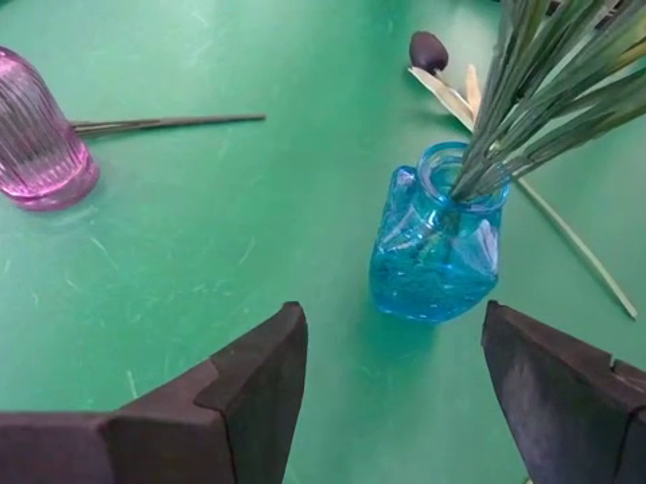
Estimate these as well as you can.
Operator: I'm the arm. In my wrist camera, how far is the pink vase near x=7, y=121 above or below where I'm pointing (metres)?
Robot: up by 0.037m
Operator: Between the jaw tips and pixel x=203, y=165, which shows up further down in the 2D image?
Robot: the jaw tips
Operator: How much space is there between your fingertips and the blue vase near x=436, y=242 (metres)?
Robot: approximately 0.113m
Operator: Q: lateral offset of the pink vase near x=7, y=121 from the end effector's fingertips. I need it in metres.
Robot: left by 0.224m
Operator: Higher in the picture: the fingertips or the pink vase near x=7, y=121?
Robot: the pink vase near x=7, y=121
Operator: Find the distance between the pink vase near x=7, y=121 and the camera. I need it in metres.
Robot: approximately 0.262m
